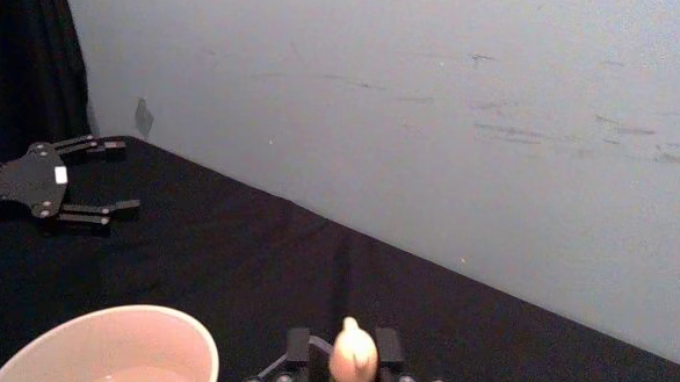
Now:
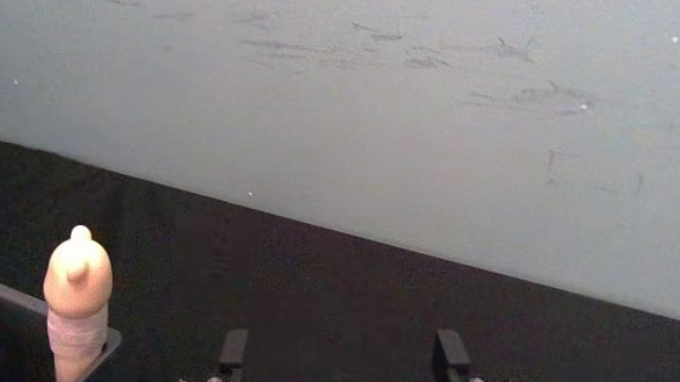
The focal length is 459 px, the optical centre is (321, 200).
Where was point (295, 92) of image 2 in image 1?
[524, 173]
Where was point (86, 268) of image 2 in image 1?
moved
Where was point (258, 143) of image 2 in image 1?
[478, 215]
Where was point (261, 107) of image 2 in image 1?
[486, 183]
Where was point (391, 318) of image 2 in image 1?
out of view
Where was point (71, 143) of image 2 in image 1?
[306, 194]
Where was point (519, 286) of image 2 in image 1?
out of view
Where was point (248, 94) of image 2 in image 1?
[475, 171]
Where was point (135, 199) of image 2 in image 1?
[359, 251]
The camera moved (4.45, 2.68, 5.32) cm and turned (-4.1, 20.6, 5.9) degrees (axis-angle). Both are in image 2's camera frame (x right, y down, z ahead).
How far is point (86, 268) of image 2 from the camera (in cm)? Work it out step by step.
Same point in image 1: it moved, so can't triangulate
Depth by eye ≈ 12.2 cm
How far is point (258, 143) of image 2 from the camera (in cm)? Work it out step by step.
Same point in image 1: (478, 215)
Lens distortion: small
Without the rotation = (478, 215) rotated by (4.1, -20.6, -5.9) degrees = (307, 175)
Parallax in x = 307 − 258 = 49 px
Pixels from centre = 307 − 321 = -14 px
Depth = (focal length × move right − pixels from centre × move ahead) / parallax = (459 × 4.45 − (-14) × 5.32) / 49 = (2042.55 − (-74.48)) / 49 = 2117.03 / 49 = 43.2 cm
